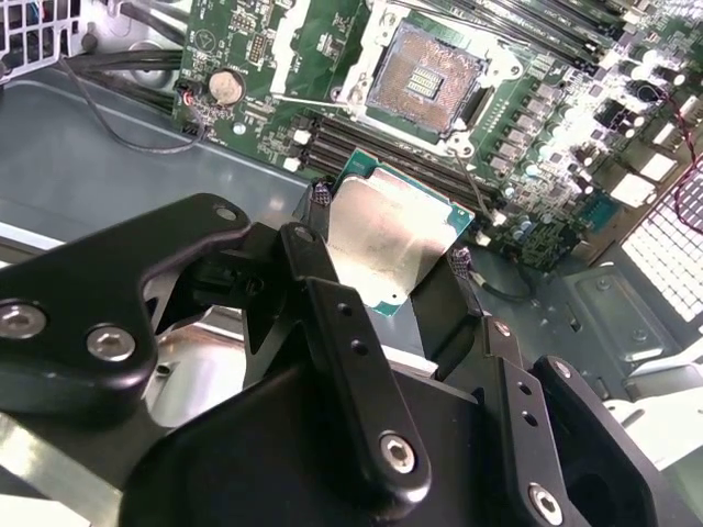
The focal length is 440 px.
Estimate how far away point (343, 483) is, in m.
0.06
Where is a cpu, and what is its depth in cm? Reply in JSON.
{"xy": [387, 245], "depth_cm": 15.1}
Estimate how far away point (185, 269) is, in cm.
10.0
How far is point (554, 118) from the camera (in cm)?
27.9
